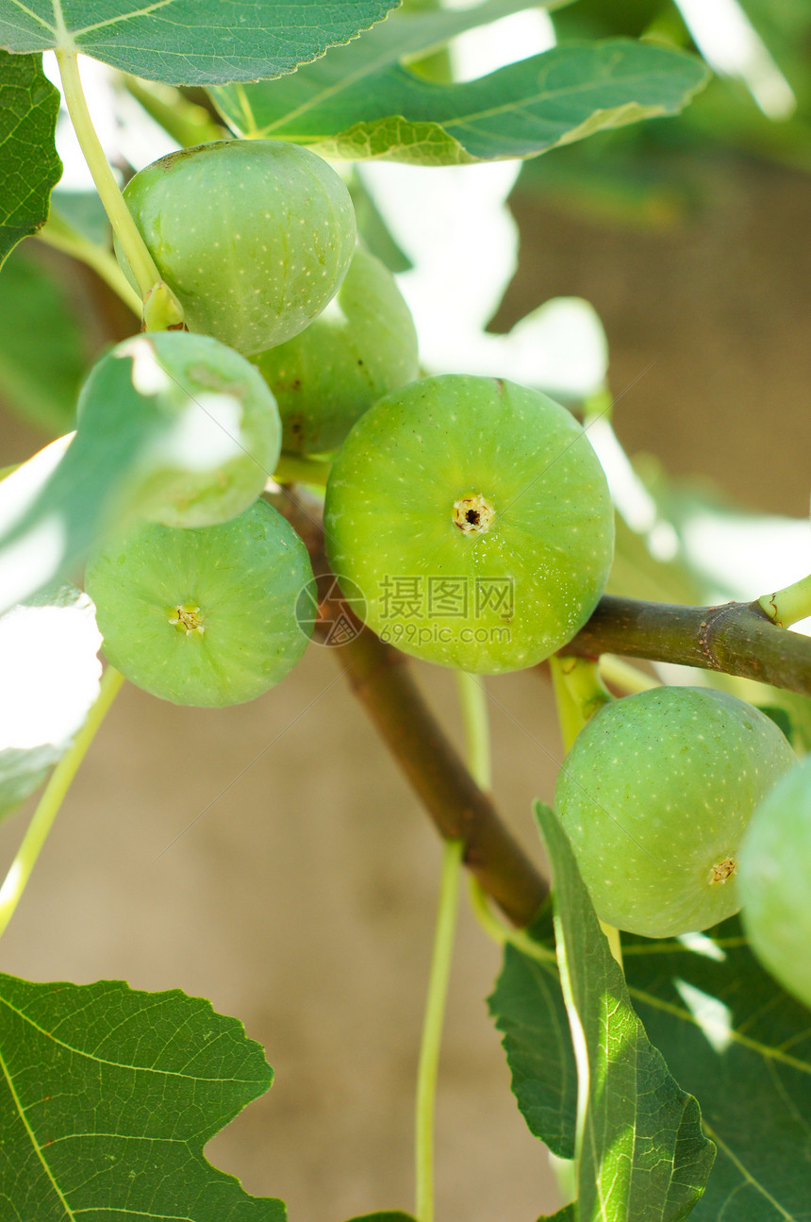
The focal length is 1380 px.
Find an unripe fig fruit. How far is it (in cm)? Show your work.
Location: (471, 523)
Edges: (393, 393), (550, 653)
Size in the image = √((550 − 393)² + (653 − 393)²) = 304 px
Actual size ≈ 3.9 cm
Distance = focal length × actual size / size in the image = 1380 × 3.9 / 304 = 17.7 cm
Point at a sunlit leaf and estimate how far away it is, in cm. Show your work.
Location: (462, 111)
Edges: (223, 115), (703, 82)
Size in the image = √((703 − 223)² + (115 − 82)²) = 481 px
Actual size ≈ 8.0 cm
Distance = focal length × actual size / size in the image = 1380 × 8.0 / 481 = 23.0 cm
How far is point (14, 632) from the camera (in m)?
0.185
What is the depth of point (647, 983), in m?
0.233
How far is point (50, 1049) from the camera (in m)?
0.191
